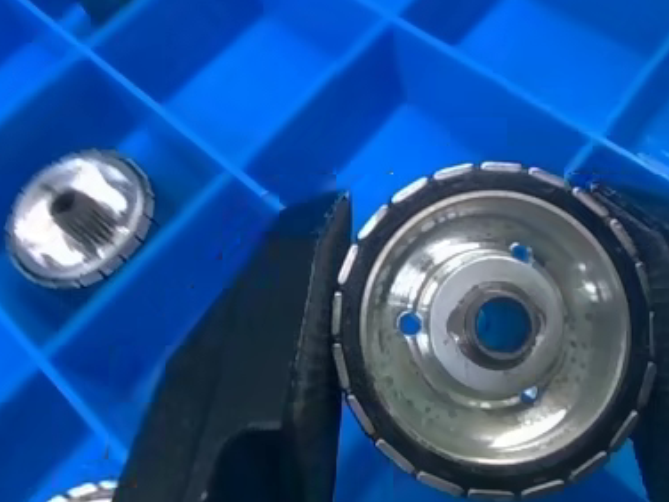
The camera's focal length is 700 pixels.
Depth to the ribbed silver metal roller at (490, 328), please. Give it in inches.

3 in

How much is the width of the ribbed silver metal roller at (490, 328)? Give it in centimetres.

4 cm

